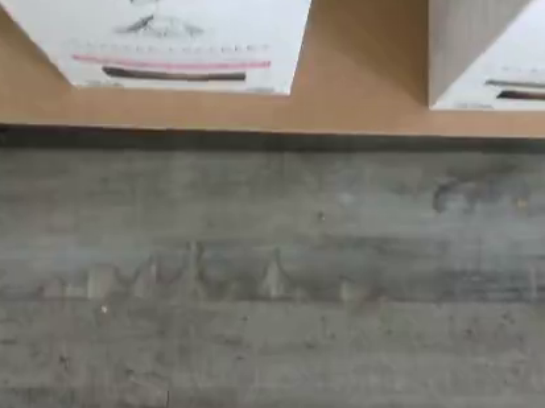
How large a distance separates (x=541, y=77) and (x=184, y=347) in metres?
0.26

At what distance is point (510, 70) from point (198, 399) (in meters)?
0.26

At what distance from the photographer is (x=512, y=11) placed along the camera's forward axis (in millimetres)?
294

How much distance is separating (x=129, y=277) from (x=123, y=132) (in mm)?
92

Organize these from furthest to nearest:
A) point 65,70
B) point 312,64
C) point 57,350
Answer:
point 57,350 → point 312,64 → point 65,70

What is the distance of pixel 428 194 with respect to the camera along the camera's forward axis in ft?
1.66

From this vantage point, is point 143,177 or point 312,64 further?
point 143,177

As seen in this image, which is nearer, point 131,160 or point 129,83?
point 129,83

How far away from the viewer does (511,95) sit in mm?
402

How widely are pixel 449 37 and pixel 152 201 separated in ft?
0.68

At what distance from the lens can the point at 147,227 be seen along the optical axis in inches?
19.61

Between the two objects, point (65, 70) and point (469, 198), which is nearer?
point (65, 70)

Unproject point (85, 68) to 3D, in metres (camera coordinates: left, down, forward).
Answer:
(0.092, -0.066, 0.391)

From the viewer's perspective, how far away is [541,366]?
0.49m

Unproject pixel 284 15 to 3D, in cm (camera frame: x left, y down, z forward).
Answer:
(-0.4, -7.3, 31.6)

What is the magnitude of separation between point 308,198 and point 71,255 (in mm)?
153

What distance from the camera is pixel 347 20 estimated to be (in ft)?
1.45

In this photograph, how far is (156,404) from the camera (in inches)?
19.00

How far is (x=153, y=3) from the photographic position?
0.980 feet

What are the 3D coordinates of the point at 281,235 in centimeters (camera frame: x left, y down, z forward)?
(-0.6, 2.0, 50.1)

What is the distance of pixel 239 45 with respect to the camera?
34.9cm

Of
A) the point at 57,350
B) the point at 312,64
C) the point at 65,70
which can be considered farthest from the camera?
the point at 57,350

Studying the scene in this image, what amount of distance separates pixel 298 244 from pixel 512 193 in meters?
0.14
